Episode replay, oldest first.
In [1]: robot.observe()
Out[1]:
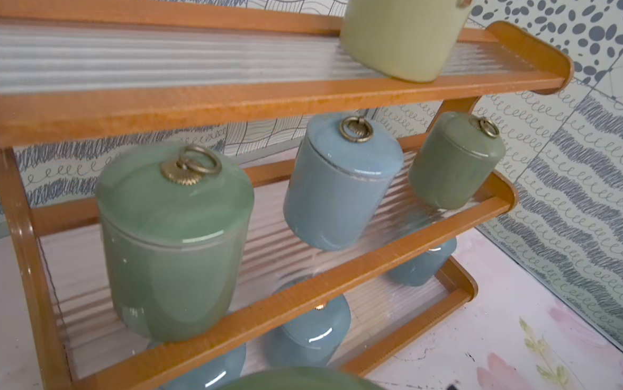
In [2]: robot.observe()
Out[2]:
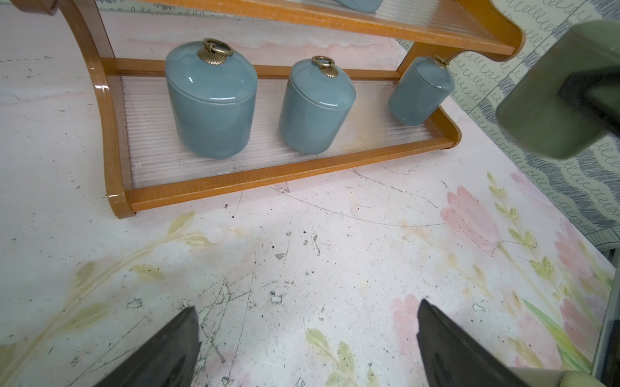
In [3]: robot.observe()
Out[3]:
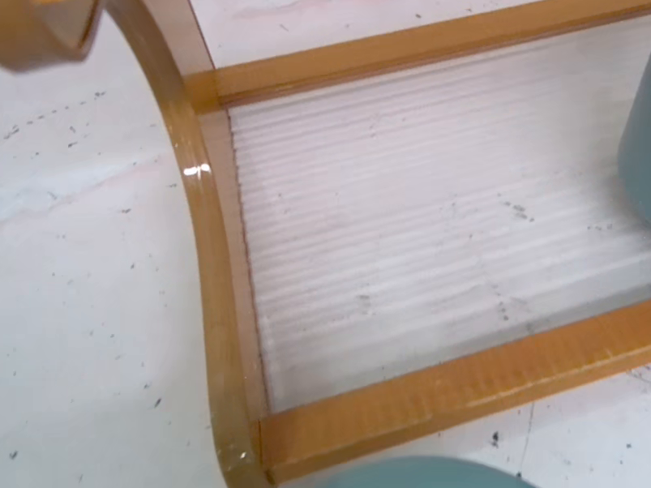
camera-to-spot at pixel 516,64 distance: 28.3 cm.
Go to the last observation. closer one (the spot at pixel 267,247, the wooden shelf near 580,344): The wooden shelf near 580,344.
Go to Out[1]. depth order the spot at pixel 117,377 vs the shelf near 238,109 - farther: The spot at pixel 117,377.
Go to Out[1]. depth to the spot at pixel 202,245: 16.9 cm.
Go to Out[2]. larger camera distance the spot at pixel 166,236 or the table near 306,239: The table near 306,239.
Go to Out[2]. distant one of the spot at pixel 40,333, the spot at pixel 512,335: The spot at pixel 512,335.
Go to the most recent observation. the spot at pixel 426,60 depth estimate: 28.0 cm.
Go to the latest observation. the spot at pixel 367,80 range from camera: 29.0 cm.
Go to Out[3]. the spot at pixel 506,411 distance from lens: 19.4 cm.
